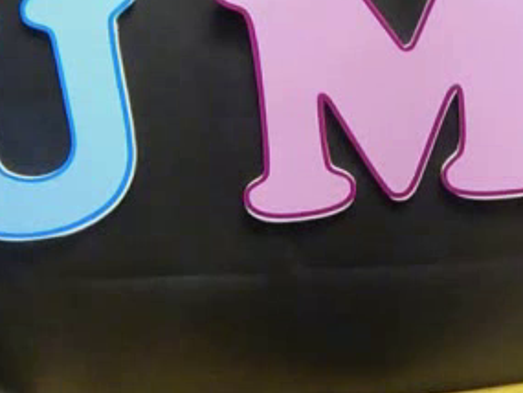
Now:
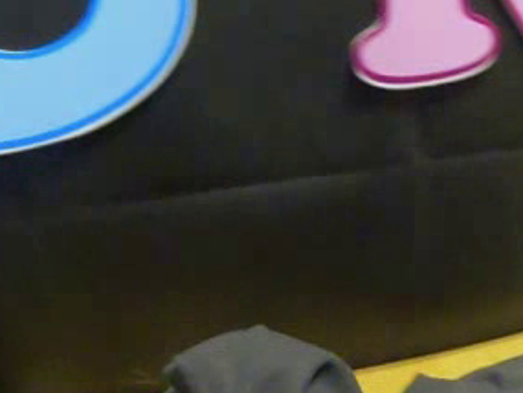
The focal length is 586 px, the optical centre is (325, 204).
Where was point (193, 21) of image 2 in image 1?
[136, 167]
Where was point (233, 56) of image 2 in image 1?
[167, 188]
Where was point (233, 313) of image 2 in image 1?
[181, 357]
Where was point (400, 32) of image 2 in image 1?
[277, 181]
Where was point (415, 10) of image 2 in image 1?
[289, 165]
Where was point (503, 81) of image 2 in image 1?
[363, 217]
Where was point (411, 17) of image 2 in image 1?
[286, 171]
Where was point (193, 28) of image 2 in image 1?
[136, 172]
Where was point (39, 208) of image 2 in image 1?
[43, 275]
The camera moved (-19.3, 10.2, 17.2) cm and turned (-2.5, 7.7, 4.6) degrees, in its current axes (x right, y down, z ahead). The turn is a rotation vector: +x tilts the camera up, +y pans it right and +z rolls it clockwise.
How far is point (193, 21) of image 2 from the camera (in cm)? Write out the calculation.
Match in image 1: (136, 167)
Lens distortion: too large to triangulate
Depth by eye ~ 41.3 cm
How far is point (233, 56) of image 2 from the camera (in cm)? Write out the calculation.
Match in image 1: (167, 188)
Lens distortion: too large to triangulate
Depth by eye ~ 43.1 cm
